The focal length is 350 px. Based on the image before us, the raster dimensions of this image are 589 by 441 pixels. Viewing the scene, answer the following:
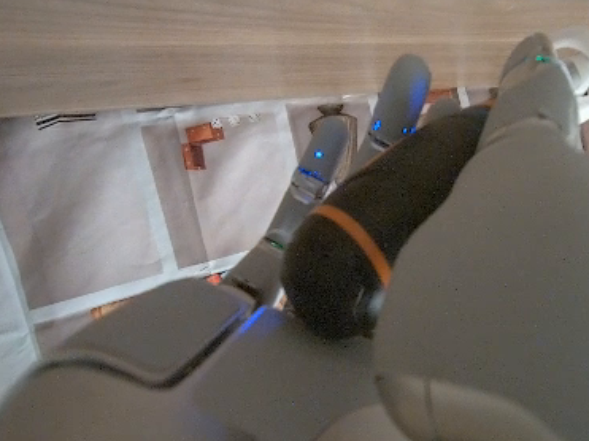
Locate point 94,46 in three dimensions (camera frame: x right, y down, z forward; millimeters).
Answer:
(-166, -138, 370)

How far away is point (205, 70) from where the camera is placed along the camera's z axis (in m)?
0.44

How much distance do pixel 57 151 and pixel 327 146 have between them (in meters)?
0.49

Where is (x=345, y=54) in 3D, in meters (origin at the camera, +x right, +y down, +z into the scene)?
(0.063, -0.178, 0.425)

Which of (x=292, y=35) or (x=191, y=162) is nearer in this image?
(x=292, y=35)

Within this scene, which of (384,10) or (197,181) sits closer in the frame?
(384,10)

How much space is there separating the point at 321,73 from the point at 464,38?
18.2cm

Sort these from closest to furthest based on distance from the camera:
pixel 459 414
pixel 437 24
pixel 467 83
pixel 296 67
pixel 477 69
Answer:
pixel 459 414 < pixel 437 24 < pixel 296 67 < pixel 477 69 < pixel 467 83

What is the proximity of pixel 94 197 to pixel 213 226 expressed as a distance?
14.6 cm

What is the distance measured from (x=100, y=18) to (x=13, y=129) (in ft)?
0.93

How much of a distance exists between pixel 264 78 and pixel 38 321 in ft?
1.35

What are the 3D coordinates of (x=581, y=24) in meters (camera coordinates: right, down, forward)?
(0.361, -0.232, 0.393)

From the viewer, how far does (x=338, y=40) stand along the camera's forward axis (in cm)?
38.9

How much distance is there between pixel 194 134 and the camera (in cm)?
54.7

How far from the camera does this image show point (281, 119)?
1.822 feet

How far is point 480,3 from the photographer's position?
13.31 inches

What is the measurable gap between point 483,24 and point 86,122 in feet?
1.65

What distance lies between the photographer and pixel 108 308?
21.42 inches

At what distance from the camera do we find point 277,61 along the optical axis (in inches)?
16.80

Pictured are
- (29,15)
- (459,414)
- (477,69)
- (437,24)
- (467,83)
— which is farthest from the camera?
(467,83)

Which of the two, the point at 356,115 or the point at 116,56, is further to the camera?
the point at 356,115

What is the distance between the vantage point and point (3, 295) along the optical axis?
21.16 inches

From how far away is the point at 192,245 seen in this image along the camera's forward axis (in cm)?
54.9
